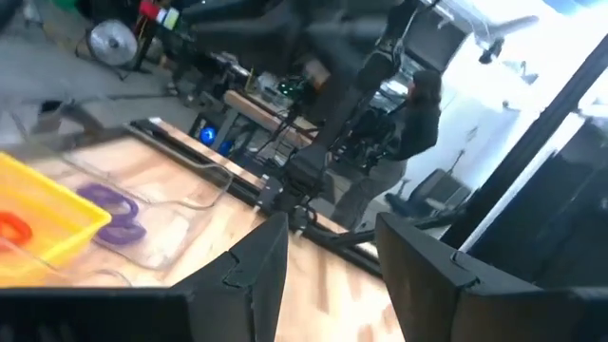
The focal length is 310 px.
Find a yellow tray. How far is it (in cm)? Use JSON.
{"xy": [64, 218], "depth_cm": 32.8}
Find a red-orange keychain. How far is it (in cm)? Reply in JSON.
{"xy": [15, 231], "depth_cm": 30.9}
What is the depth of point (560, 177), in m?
2.552
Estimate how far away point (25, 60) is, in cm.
271.3
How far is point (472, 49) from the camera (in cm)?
402.9
